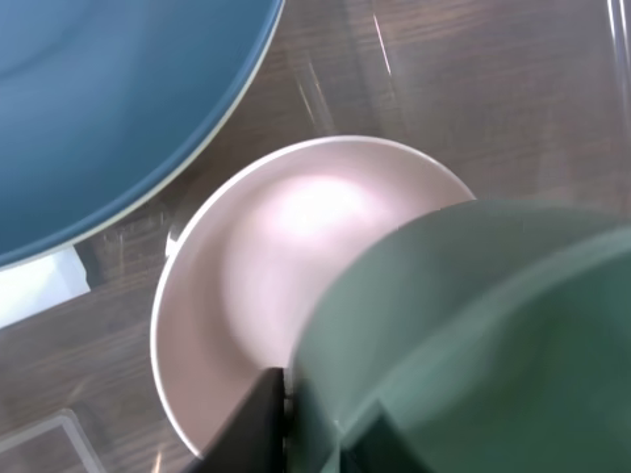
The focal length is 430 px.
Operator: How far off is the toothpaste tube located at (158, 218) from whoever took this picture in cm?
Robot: There isn't a toothpaste tube in this view.
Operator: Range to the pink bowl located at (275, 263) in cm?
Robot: Looks like 17.6 cm.
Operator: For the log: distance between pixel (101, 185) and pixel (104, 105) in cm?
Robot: The distance is about 3.7 cm.
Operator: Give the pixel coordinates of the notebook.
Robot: The camera can't see the notebook from here.
